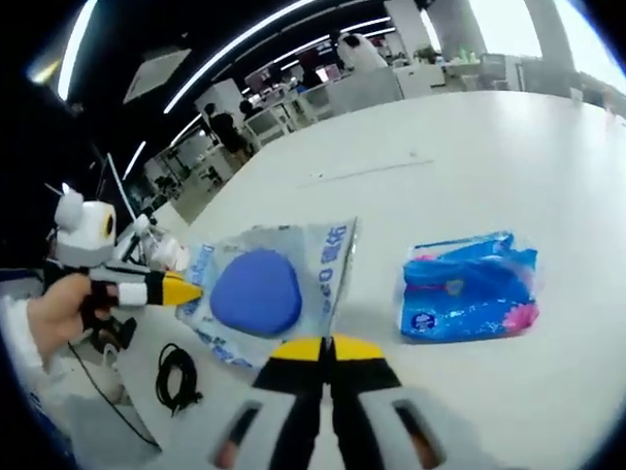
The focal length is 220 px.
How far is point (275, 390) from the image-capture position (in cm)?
6.2

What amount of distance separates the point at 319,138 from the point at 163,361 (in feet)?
2.51

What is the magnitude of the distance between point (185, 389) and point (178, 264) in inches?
7.52

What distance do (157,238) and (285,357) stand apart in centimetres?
32.0

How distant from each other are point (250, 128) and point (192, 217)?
2.10 m

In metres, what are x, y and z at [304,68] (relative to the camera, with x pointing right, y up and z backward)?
(-0.157, 2.411, -2.470)

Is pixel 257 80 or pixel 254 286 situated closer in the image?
pixel 254 286

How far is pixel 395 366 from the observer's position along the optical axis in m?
0.15

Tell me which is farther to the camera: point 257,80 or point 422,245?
point 257,80

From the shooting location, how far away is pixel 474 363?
4.44 inches

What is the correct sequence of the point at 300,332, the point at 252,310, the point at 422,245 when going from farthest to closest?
the point at 422,245 → the point at 252,310 → the point at 300,332

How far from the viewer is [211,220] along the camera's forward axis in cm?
60.5

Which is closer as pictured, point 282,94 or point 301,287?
point 301,287

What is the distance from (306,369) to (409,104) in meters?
0.86

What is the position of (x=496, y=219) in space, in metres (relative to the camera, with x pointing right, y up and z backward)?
(0.217, 0.020, -0.189)

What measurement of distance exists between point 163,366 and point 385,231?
403 millimetres

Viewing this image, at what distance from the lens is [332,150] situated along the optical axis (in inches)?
22.14

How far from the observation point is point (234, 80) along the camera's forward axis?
4072 mm

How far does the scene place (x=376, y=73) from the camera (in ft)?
3.02

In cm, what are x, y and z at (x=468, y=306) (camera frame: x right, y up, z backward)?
(13.3, -6.1, -14.4)

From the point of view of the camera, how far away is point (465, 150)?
30.8 cm

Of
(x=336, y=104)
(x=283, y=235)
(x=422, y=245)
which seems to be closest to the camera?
(x=283, y=235)

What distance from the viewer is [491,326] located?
0.397ft
